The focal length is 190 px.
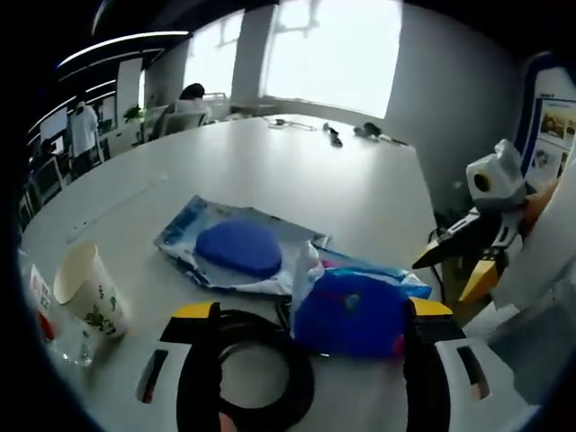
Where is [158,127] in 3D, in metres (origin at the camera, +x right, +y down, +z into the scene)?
(-1.100, -0.705, 0.970)

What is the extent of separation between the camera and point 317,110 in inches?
79.67

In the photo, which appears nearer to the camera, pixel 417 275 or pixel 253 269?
pixel 253 269

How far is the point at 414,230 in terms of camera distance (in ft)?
1.029

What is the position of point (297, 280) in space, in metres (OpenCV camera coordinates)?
(-0.007, 0.046, 0.147)

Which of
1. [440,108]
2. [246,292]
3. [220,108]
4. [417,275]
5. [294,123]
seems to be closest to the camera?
[246,292]

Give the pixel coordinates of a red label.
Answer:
(47,328)

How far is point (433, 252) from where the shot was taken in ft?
0.691

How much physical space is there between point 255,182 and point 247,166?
99 millimetres

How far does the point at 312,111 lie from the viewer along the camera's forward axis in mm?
2053

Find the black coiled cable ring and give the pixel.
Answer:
(248, 382)

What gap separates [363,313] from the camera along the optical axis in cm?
13.5

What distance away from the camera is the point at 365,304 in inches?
5.39

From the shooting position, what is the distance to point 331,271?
0.129 m

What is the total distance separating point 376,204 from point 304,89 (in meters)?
2.325

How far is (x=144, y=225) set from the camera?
22.8 cm

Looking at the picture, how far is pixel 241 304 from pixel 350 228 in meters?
0.197

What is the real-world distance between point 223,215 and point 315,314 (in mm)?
197

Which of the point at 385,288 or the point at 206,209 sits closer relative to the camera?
the point at 385,288
